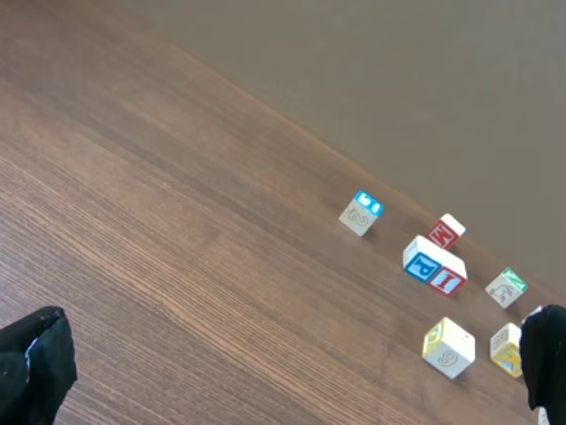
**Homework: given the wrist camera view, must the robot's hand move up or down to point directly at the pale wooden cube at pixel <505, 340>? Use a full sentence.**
Judging by the wrist camera, the tool tip reaches alignment with the pale wooden cube at pixel <505, 340> by moving down.

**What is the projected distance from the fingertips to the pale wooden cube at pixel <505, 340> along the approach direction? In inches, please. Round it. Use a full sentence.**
The gripper's remaining advance to be level with the pale wooden cube at pixel <505, 340> is 10in.

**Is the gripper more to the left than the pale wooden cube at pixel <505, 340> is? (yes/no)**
Yes

